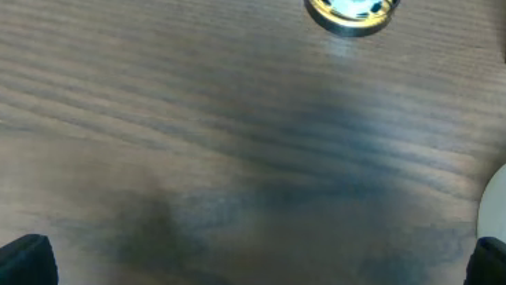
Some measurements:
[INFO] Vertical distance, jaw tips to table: 7.7 cm
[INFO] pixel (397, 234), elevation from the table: 0.0 cm
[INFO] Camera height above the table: 17.7 cm
